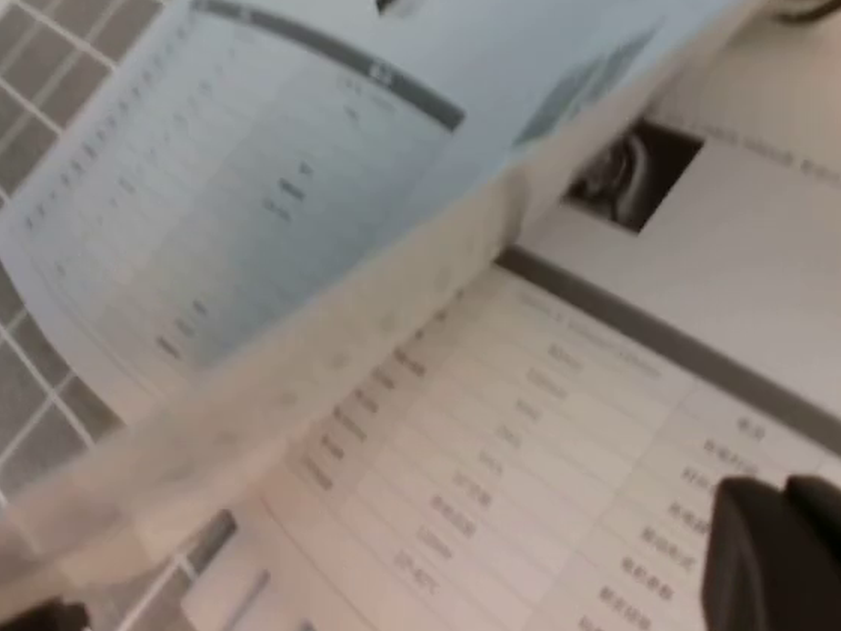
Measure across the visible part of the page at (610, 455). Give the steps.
True span ~ 14.1 cm
Endpoints: (291, 455), (835, 455)
Span in the image = 835 - 291 = 544 px
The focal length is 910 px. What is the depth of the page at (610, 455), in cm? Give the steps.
Depth = focal length * true span / span in the image = 910 * 14.1 / 544 = 23.6 cm
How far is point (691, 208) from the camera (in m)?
0.23
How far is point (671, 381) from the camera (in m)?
0.21
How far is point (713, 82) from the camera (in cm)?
24.5
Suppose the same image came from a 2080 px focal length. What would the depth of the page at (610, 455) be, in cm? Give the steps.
Depth = focal length * true span / span in the image = 2080 * 14.1 / 544 = 53.9 cm
